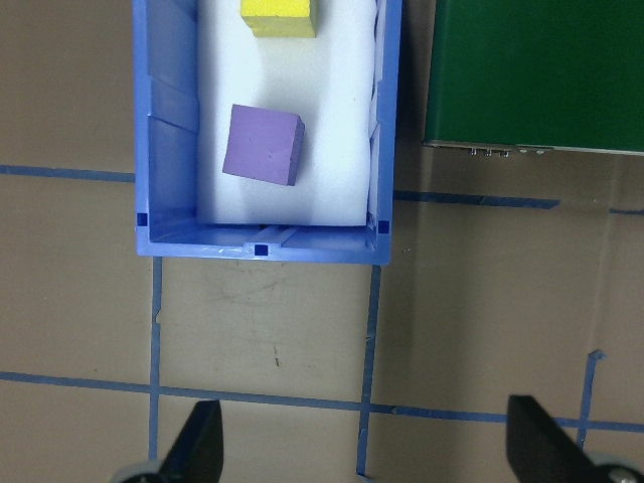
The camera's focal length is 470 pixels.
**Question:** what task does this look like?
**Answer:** It looks like a pick-and-place setup with blocks and a bin, though a single frame doesn't show whether they're being put in or taken out.

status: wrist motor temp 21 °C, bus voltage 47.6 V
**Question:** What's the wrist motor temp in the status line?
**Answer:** The wrist motor temp is 21 °C.

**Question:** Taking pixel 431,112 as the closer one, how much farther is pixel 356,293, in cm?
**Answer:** 9.1

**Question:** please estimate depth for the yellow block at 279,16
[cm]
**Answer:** 38.5

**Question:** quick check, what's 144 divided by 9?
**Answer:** 144 divided by 9 is 16.

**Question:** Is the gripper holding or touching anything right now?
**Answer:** No, the dark fingers at the bottom edge are apart with nothing between them but the taped surface.

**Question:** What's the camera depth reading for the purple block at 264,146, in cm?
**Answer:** 39.9

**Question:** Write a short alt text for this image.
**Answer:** Top-down view of a blue bin with a purple block and a yellow block on a white liner, set on a tan surface marked with blue tape.

